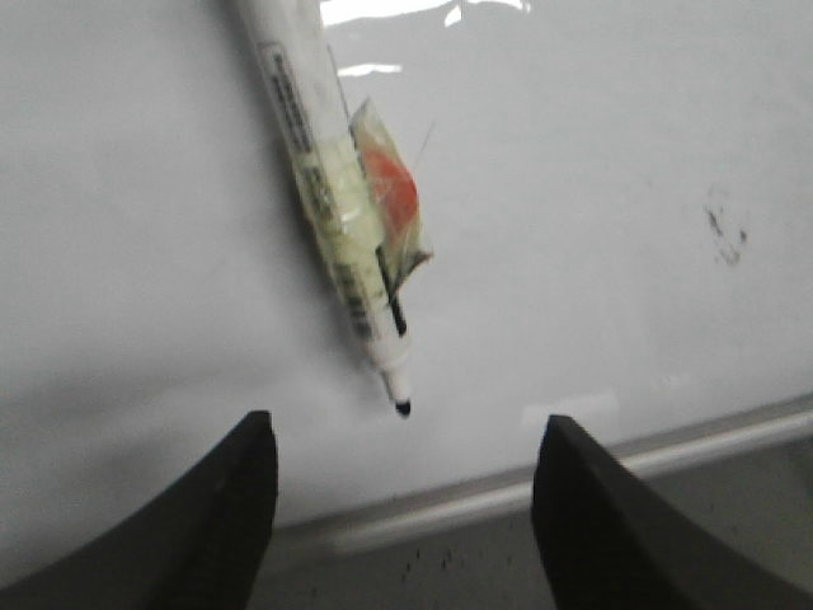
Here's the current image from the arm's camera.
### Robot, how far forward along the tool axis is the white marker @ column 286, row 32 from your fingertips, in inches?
1.6 inches in the pointing direction.

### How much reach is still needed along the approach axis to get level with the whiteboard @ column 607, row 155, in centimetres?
Looks like 8.0 centimetres.

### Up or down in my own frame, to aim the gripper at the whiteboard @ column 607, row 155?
Shift up.

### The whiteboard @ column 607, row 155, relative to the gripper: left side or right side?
Right!

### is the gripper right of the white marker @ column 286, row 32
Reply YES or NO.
YES

